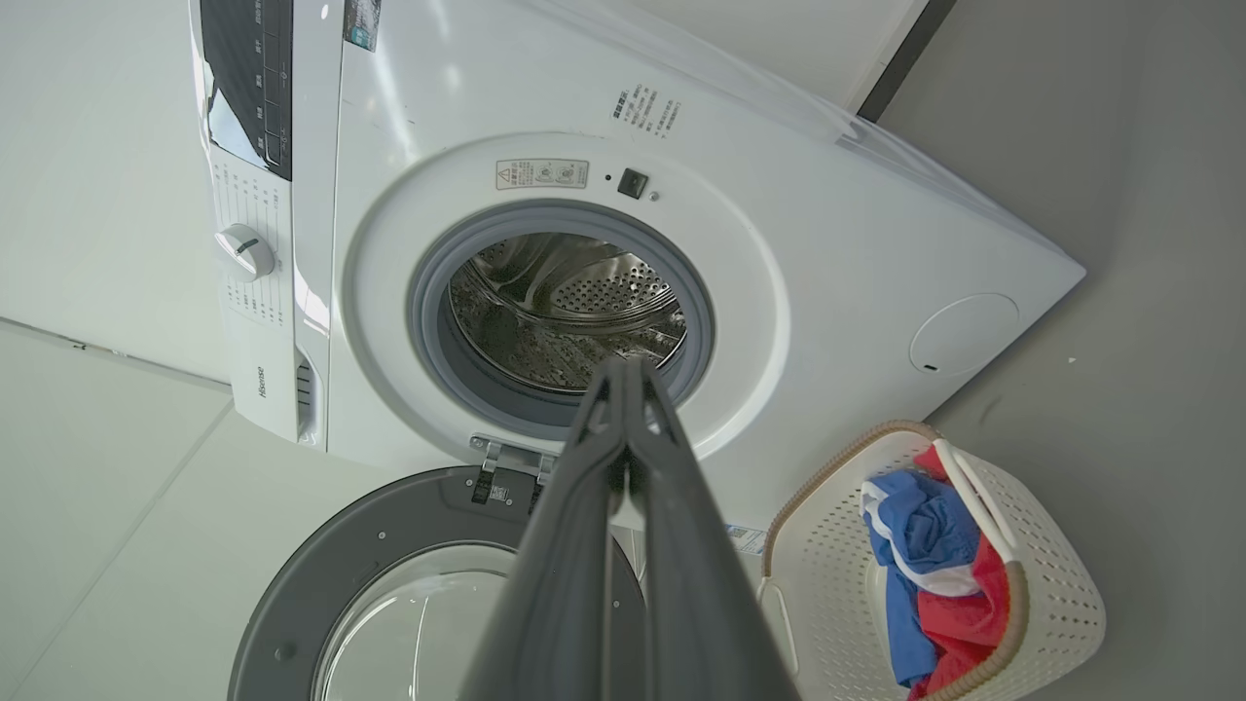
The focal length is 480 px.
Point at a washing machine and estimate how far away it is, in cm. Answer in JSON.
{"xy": [533, 193], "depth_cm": 43.6}
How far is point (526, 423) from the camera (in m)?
0.643
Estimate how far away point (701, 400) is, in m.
0.602
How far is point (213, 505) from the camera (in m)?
0.867
